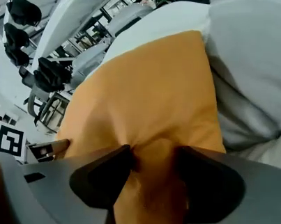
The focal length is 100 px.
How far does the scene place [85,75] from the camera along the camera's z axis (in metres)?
0.958

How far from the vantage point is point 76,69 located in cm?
87.6

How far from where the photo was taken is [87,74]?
3.138 feet

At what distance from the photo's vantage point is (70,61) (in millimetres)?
962

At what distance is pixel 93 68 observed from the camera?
36.45 inches

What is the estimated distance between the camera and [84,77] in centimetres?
98.3
